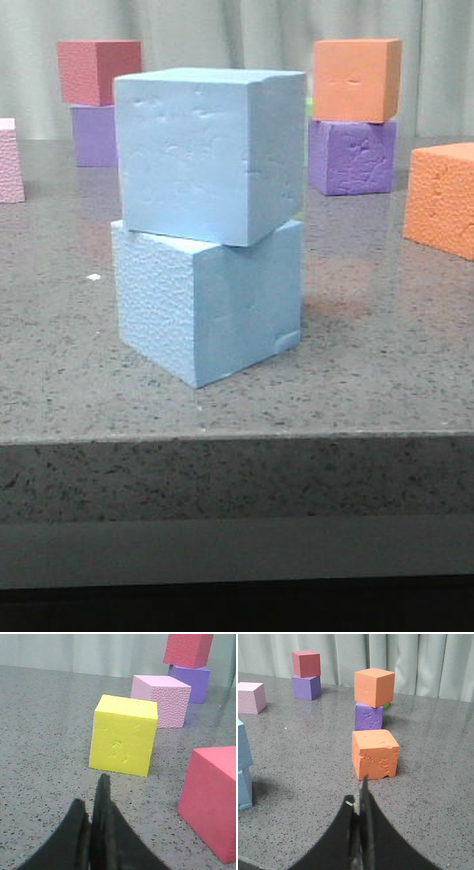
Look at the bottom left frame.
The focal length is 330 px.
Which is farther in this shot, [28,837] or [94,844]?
[28,837]

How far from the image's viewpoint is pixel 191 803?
257 mm

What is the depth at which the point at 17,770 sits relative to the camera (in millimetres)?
305

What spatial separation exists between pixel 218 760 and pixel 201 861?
7.1cm

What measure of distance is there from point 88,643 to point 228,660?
1.022ft

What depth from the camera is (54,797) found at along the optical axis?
10.75 inches

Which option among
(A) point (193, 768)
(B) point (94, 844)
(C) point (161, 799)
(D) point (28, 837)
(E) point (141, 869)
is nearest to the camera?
(E) point (141, 869)

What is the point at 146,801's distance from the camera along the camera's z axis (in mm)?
286

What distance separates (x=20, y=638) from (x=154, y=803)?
1.802 feet

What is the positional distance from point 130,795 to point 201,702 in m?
0.368

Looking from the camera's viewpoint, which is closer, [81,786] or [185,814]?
[185,814]

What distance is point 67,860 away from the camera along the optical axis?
7.7 cm

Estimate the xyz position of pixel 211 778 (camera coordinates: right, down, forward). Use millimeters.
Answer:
(66, 19, 235)

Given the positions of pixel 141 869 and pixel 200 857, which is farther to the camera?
pixel 200 857

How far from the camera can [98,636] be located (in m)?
0.706

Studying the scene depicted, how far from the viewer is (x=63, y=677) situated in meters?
0.673

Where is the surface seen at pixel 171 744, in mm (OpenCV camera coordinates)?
(67, -9, 413)

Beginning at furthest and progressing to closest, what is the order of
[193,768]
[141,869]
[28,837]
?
[193,768] → [28,837] → [141,869]

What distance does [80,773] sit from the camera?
0.315 m

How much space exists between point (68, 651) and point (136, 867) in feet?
2.268

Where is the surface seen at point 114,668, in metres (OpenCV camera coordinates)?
(-0.009, -0.189, 0.735)

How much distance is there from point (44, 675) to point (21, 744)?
0.346 meters

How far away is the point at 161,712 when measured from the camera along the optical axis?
0.451m
